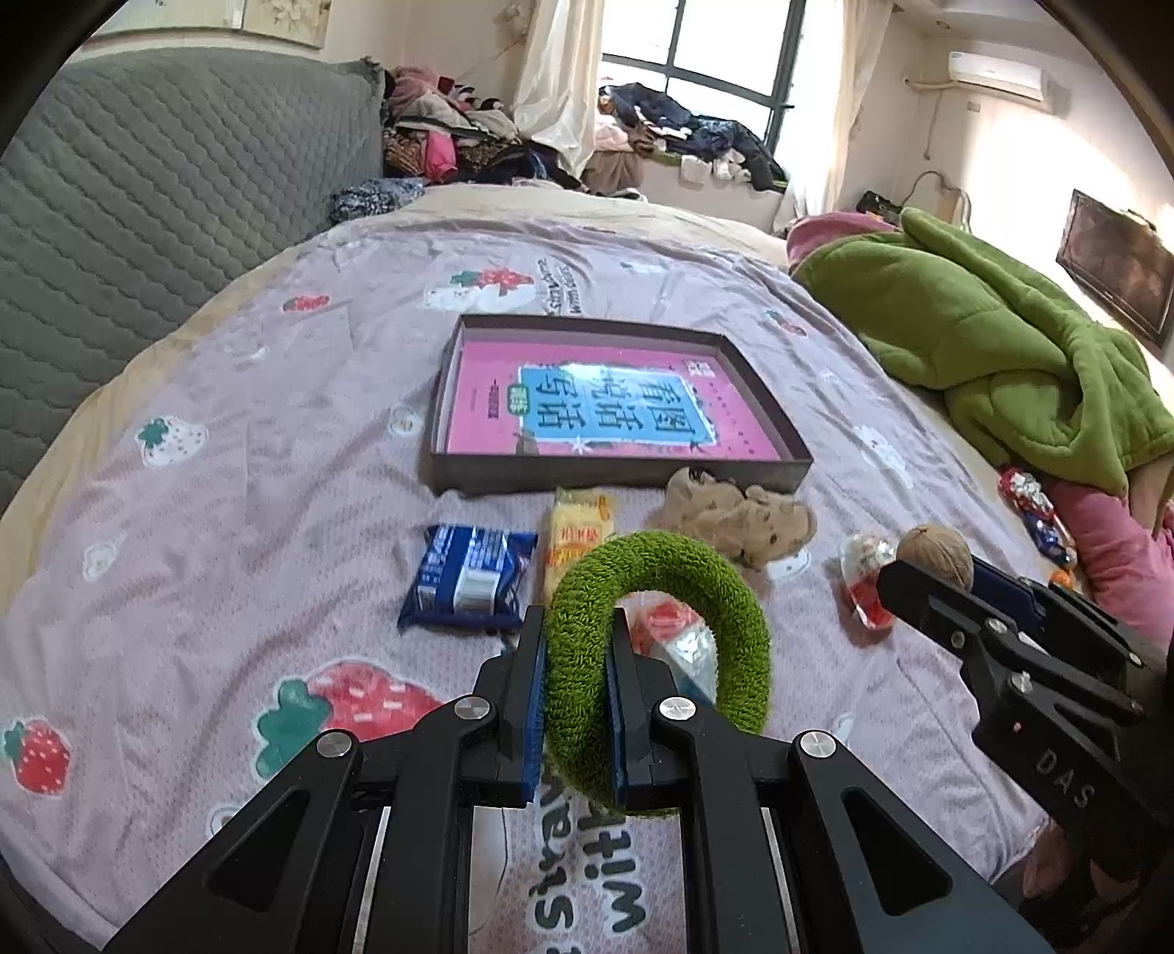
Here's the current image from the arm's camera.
**gripper aperture needed for the blue packet at (470, 571) in centimetres? Round it. Digits only.**
6

**How much distance lies between the yellow snack pack at (580, 514) and the blue packet at (470, 571), point to point in centimetres? Round it. Digits only.**
7

